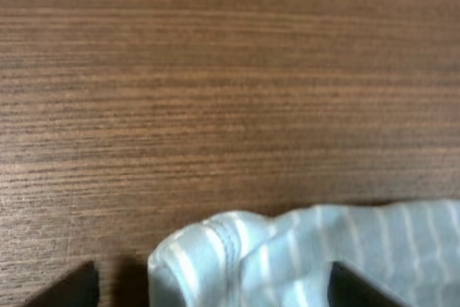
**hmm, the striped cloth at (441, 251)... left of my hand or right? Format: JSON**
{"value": "right"}

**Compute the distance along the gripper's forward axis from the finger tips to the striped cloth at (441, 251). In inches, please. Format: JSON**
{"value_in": 1.0}

